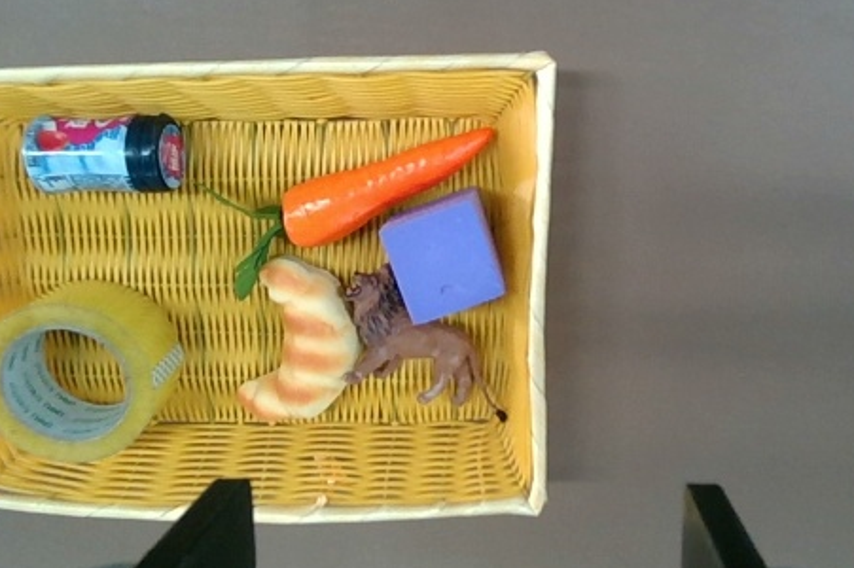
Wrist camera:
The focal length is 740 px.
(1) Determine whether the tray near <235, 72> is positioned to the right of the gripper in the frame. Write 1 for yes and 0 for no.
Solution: 0
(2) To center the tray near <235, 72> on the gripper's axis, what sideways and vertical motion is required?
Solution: 146 millimeters left, then 120 millimeters up
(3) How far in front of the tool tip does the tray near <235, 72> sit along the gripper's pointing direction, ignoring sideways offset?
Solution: Approx. 256 millimeters
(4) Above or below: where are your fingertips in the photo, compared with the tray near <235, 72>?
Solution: Below
